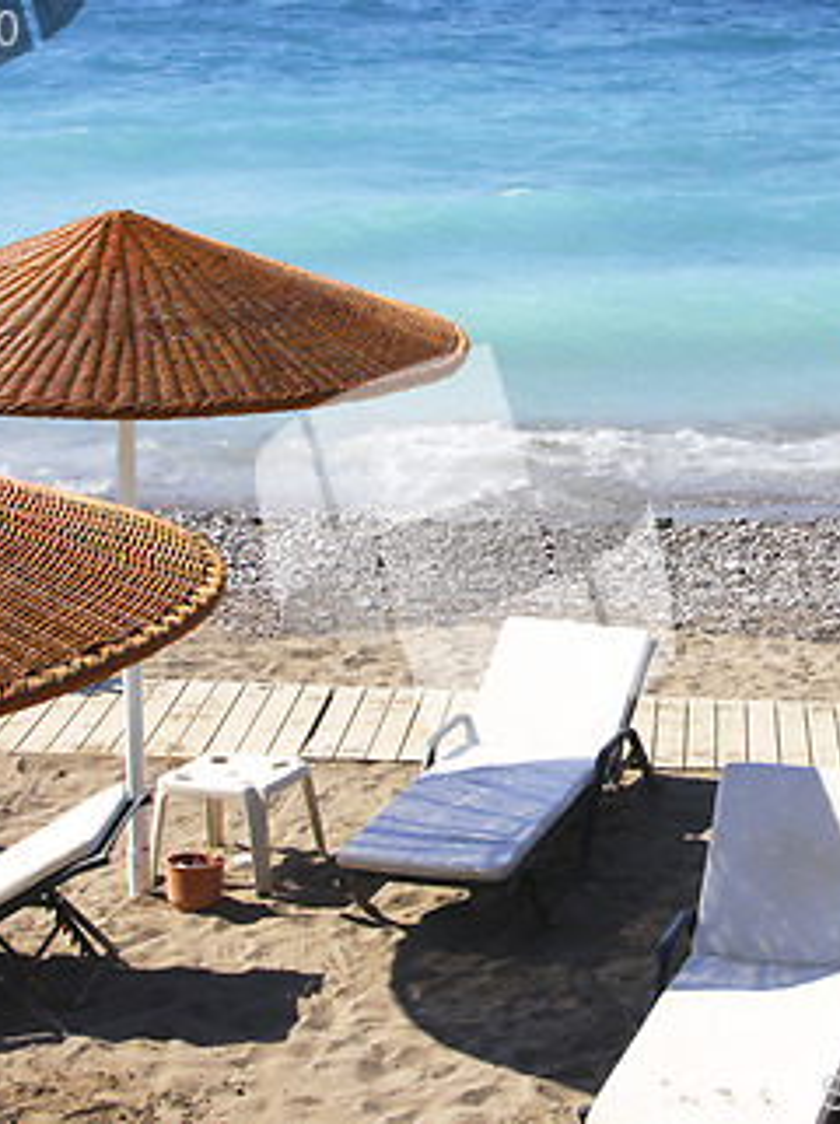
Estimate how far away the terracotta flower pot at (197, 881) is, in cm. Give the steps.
Endpoints: (162, 875), (224, 875)
Physical span ≈ 20.9 cm
Apparent span = 224 − 162 = 62 px
Focal length ≈ 1810 px
Depth = focal length × physical span ÷ apparent span = 1810 × 20.9 ÷ 62 = 610.1 cm
